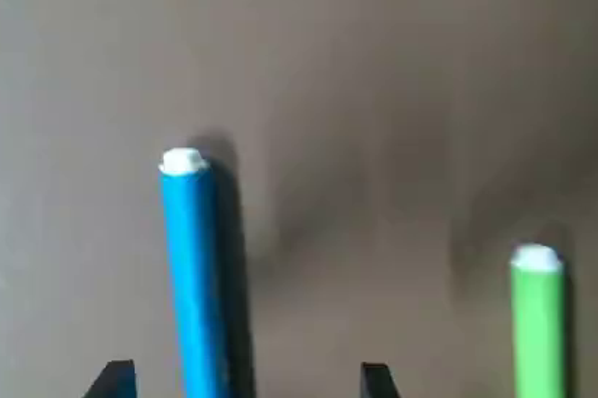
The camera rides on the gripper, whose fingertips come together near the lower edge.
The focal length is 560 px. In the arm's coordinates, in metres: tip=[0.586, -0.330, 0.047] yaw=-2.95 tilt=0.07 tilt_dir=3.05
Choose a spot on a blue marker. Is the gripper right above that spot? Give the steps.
Blue marker: at (196, 297)
Spot straight below the gripper: (249, 329)
Error right in the picture ≈ -0.016 m
Error up in the picture ≈ 0.015 m
Picture right, in the arm's axes = (cos(yaw), sin(yaw)) = (cos(-2.95), sin(-2.95)) = (-0.982, -0.190)
Picture up, in the arm's axes = (-sin(yaw), cos(yaw)) = (0.190, -0.982)
Move = error right × picture right + error up × picture up = -0.016 × (-0.982, -0.190) + 0.015 × (0.190, -0.982) = (0.019, -0.012) m
New position = tip + move = (0.586, -0.330) + (0.019, -0.012) = (0.605, -0.342) m
Distance to move = √(0.019² + (-0.012)²) = 0.022 m
Lined up (within 0.02 m)? 0.022 ≥ 0.02, so no
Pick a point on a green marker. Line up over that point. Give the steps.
Green marker: at (539, 356)
Spot straight below the gripper: (249, 329)
Error right in the picture ≈ 0.099 m
Error up in the picture ≈ -0.010 m
Picture right, in the arm's axes = (cos(yaw), sin(yaw)) = (cos(-2.95), sin(-2.95)) = (-0.982, -0.190)
Picture up, in the arm's axes = (-sin(yaw), cos(yaw)) = (0.190, -0.982)
Move = error right × picture right + error up × picture up = 0.099 × (-0.982, -0.190) + (-0.010) × (0.190, -0.982) = (-0.099, -0.009) m
New position = tip + move = (0.586, -0.330) + (-0.099, -0.009) = (0.487, -0.339) m
Distance to move = √((-0.099)² + (-0.009)²) = 0.099 m
Lined up before the move (within 0.02 m)? 0.099 ≥ 0.02, so no
